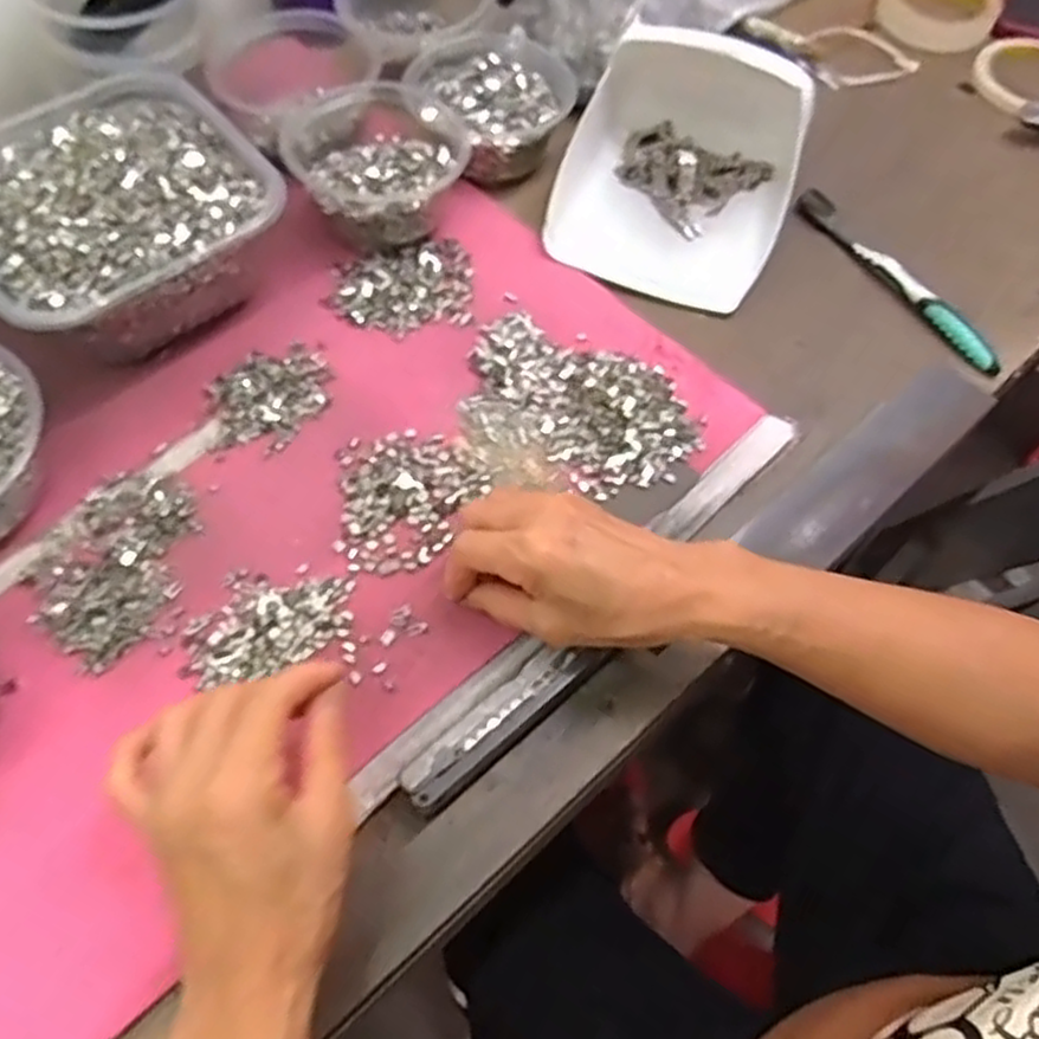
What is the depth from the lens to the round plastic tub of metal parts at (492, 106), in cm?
62.6
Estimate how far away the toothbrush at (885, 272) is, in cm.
59.0
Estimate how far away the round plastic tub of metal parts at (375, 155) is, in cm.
58.0
